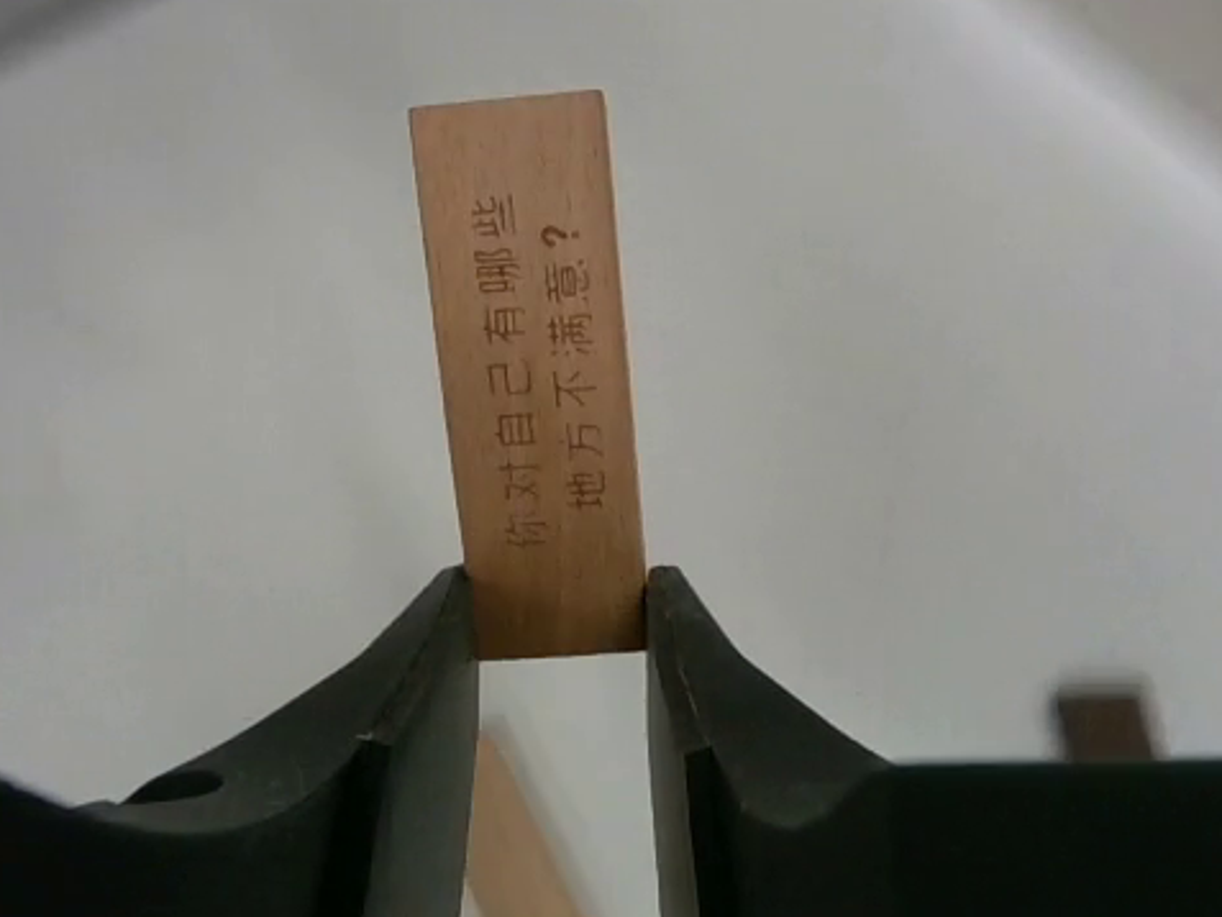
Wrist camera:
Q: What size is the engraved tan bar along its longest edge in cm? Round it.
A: about 8 cm
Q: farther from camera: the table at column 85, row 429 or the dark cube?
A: the table
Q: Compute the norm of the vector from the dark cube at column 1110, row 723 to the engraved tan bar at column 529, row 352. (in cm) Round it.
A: about 34 cm
